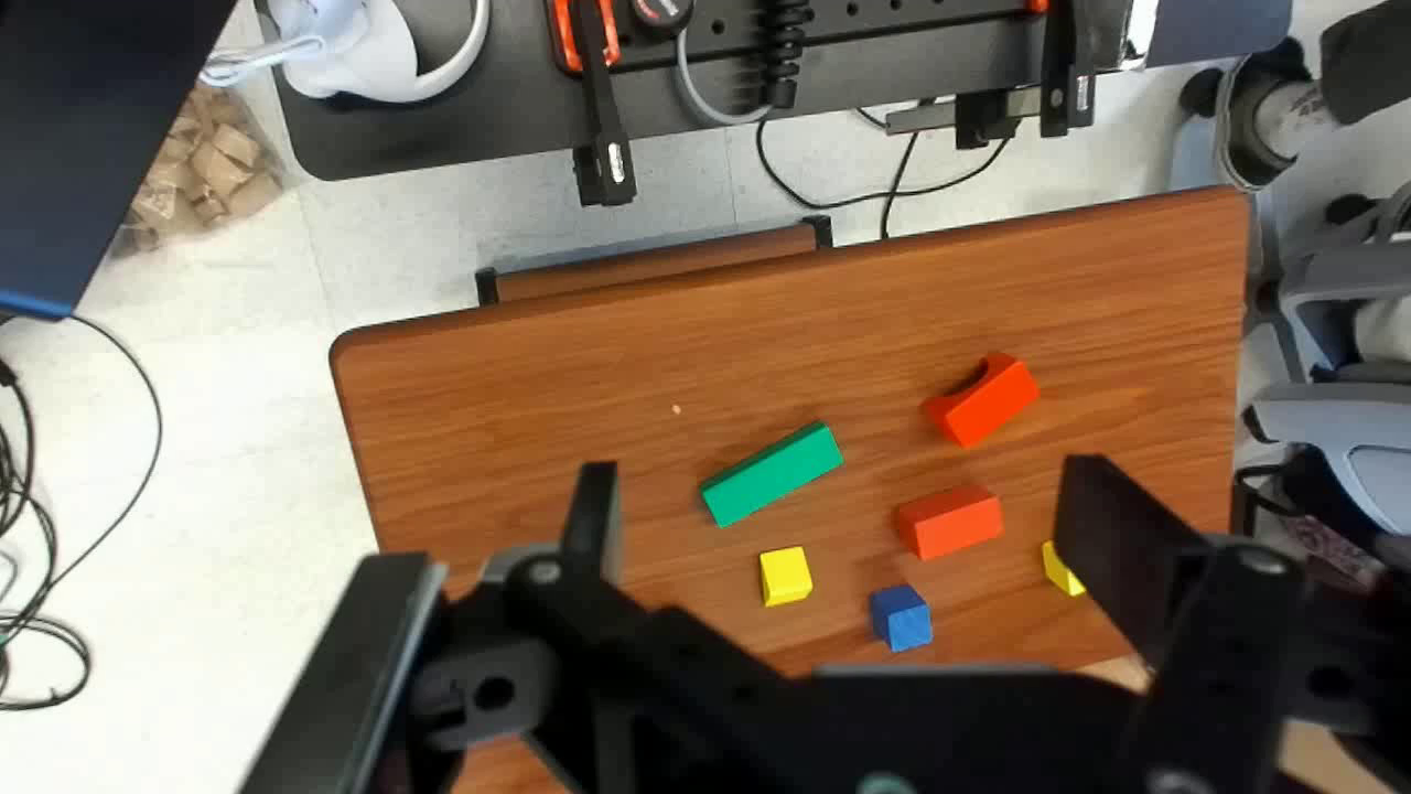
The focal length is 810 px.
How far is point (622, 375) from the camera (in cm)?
50.0
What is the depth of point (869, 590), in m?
0.580
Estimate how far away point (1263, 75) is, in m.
1.219
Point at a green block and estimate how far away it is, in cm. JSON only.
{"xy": [800, 459], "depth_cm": 52.8}
